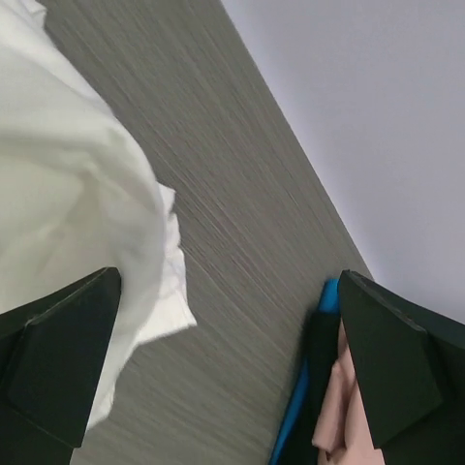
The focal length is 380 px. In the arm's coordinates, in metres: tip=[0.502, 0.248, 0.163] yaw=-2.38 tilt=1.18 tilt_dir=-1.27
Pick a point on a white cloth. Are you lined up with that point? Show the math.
White cloth: pixel (42, 196)
Spot straight below the gripper: (74, 273)
Gap right in the image: about -0.032 m
Gap up in the image: about 0.042 m
Image right, in the arm's axes = (cos(yaw), sin(yaw)) = (cos(-2.38), sin(-2.38)) = (-0.724, -0.690)
Image up, in the arm's axes = (-sin(yaw), cos(yaw)) = (0.690, -0.724)
Move = gap right * image right + gap up * image up = -0.032 * (-0.724, -0.690) + 0.042 * (0.690, -0.724) = (0.052, -0.008) m
New position = tip + move = (0.502, 0.248) + (0.052, -0.008) = (0.554, 0.240) m
Length of the move = sqrt(0.052^2 + (-0.008)^2) = 0.053 m
Lined up (within 0.02 m)? 0.053 >= 0.02, so no
